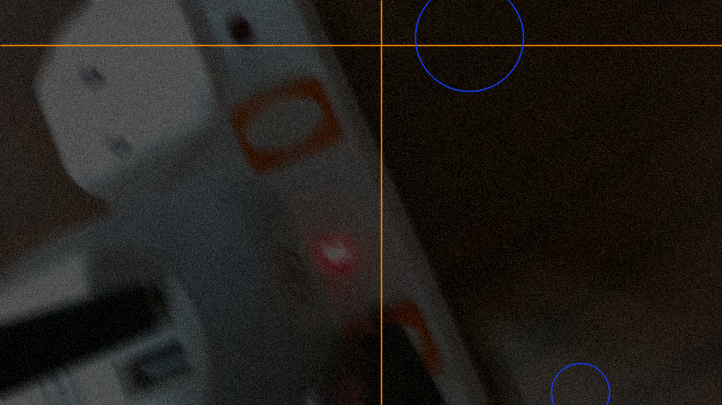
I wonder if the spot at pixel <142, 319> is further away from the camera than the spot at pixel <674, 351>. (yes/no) No
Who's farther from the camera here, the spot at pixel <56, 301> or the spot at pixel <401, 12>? The spot at pixel <401, 12>
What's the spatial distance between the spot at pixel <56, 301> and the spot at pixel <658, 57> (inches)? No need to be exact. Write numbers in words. Five inches
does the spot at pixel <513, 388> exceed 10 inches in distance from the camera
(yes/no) No
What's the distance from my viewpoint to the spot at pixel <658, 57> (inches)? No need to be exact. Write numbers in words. Four inches
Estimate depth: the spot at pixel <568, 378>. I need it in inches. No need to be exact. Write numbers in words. Four inches
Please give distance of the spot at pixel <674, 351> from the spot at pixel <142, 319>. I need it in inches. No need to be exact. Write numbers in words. Four inches
